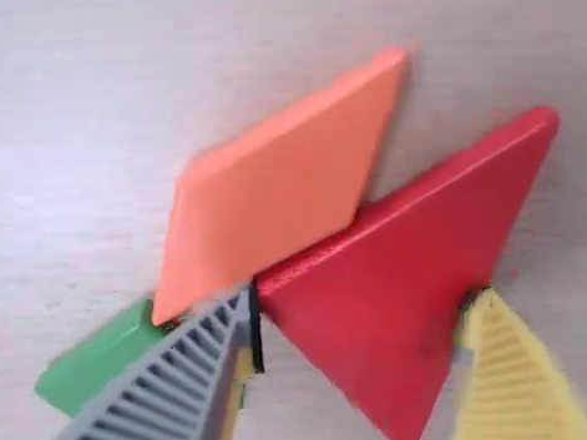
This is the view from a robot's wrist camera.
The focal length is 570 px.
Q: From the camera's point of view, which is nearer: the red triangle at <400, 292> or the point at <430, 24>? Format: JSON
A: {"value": "point at <430, 24>"}
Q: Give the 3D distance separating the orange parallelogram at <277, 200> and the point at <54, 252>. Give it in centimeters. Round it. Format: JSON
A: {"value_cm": 5}
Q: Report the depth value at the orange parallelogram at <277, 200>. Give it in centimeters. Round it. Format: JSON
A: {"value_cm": 11}
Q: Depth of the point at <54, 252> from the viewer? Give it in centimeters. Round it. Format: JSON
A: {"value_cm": 12}
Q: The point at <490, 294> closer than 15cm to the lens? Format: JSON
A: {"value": true}
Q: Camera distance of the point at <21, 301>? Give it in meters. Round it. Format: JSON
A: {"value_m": 0.13}
